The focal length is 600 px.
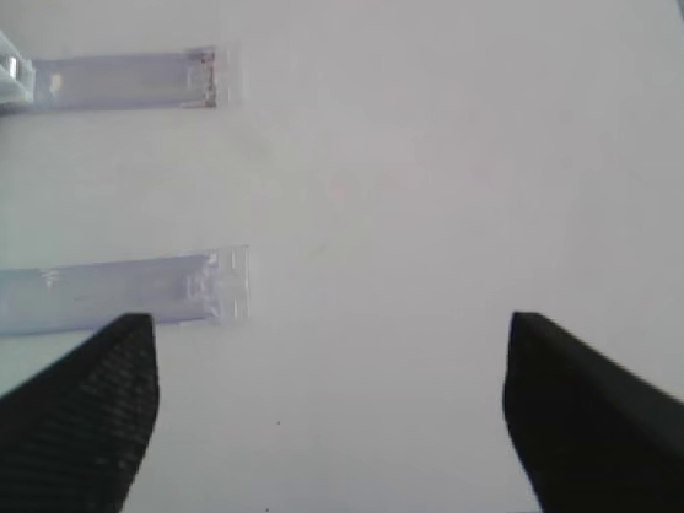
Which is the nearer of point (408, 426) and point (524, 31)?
point (408, 426)

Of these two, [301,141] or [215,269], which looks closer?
[215,269]

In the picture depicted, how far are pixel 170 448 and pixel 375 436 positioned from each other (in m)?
0.095

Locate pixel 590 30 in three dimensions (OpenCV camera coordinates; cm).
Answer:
(15.2, -13.9, 36.7)

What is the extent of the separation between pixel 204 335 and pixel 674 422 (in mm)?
245

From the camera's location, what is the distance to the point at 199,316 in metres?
0.300

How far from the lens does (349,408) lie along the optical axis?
0.292 m

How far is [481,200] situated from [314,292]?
0.105 m

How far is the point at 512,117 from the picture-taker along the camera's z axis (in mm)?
345

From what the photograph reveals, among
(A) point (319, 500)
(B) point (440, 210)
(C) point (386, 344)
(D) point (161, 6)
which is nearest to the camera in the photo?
(A) point (319, 500)

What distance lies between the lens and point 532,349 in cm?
10.8

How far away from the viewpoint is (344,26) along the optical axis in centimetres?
35.8

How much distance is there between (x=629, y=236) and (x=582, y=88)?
93 millimetres

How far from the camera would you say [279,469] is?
282 millimetres

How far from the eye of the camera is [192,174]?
323 mm

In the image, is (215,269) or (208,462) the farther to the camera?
(215,269)

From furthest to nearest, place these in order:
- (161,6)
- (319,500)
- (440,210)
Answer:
(161,6), (440,210), (319,500)

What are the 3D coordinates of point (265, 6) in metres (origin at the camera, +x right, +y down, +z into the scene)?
(-0.046, -0.152, 0.359)

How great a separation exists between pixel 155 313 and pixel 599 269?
9.08 inches

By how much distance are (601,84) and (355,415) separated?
24.0 centimetres

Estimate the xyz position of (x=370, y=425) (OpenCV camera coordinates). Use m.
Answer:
(0.013, 0.080, 0.290)

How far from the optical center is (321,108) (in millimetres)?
340

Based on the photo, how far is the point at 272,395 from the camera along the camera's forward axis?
0.955 feet
